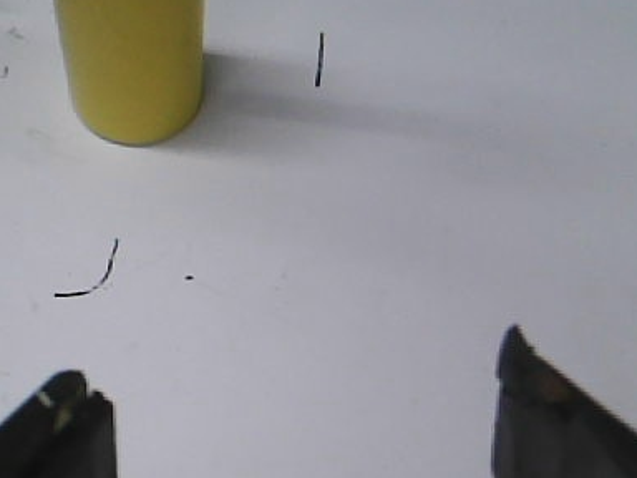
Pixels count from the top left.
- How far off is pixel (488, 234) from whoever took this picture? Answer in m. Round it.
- approx. 0.39 m
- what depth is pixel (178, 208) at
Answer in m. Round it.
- approx. 0.37 m
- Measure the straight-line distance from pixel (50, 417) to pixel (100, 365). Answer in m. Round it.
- approx. 0.24 m
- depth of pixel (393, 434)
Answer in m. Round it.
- approx. 0.34 m
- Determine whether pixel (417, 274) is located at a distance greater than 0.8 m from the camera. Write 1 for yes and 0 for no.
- 0
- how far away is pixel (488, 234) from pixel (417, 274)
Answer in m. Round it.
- approx. 0.04 m
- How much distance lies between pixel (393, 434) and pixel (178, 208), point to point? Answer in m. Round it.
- approx. 0.14 m
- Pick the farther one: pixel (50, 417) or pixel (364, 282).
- pixel (364, 282)
